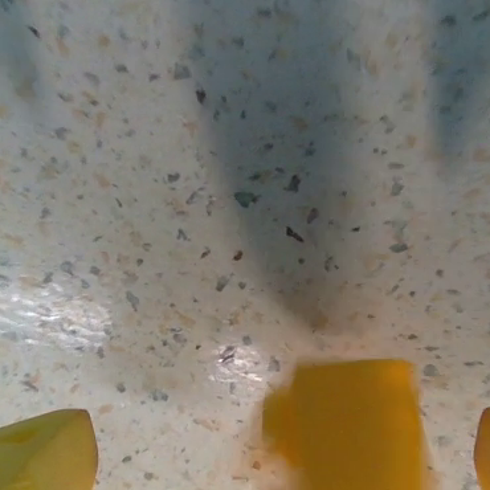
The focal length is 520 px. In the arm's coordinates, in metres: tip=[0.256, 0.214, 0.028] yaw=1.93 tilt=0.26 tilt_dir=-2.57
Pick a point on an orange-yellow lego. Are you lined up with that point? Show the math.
Orange-yellow lego: at (344, 452)
Going straight down, the gripper lands at: (289, 386)
Gap right in the picture ≈ 0.012 m
Gap up in the picture ≈ -0.012 m
Picture right, in the arm's axes = (cos(yaw), sin(yaw)) = (cos(1.93), sin(1.93)) = (-0.352, 0.936)
Picture up, in the arm's axes = (-sin(yaw), cos(yaw)) = (-0.936, -0.352)
Move = gap right · picture right + gap up · picture up = 0.012 · (-0.352, 0.936) + (-0.012) · (-0.936, -0.352) = (0.007, 0.015) m
New position = tip + move = (0.256, 0.214) + (0.007, 0.015) = (0.263, 0.229) m
Distance to move = √(0.007² + 0.015²) = 0.017 m
Lined up (within 0.02 m)? 0.017 < 0.02, so yes
